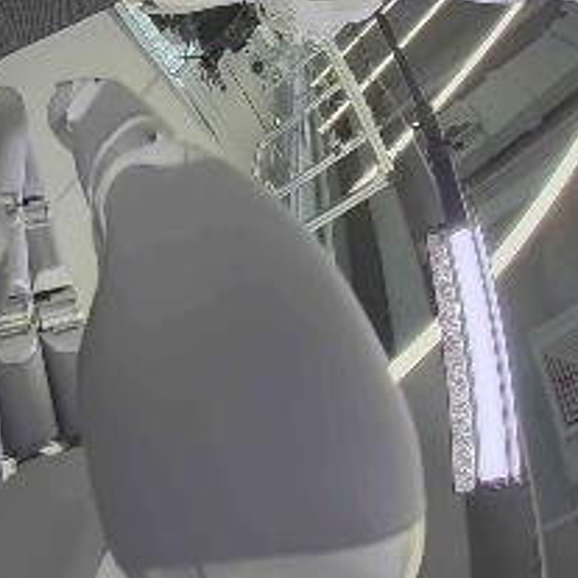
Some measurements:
Input: Let me know the depth of the spot at pixel (x=459, y=311). (Unit: centimeters)
Output: About 66 cm.
Input: Let me know the depth of the spot at pixel (x=456, y=369). (Unit: centimeters)
Output: About 64 cm.
Input: Let me know the depth of the spot at pixel (x=462, y=213). (Unit: centimeters)
Output: About 71 cm.
Input: Let me know the depth of the spot at pixel (x=386, y=283). (Unit: centimeters)
Output: About 269 cm.
Input: Let me know the depth of the spot at pixel (x=450, y=216). (Unit: centimeters)
Output: About 71 cm.
